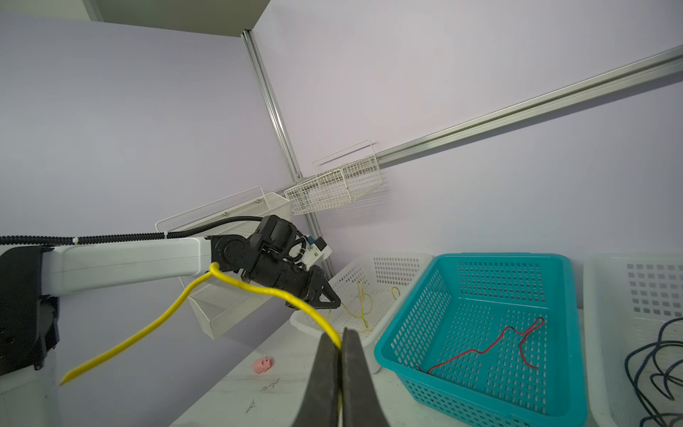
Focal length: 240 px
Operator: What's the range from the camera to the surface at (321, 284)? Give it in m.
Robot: 0.484 m
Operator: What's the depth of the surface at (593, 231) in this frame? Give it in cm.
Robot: 44.4 cm
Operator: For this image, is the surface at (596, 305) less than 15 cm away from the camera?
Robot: no
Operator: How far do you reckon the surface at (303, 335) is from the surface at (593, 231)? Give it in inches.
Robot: 27.8 in
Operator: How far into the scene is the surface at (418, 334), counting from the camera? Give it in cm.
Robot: 48.9 cm
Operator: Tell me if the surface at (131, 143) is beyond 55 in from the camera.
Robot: no
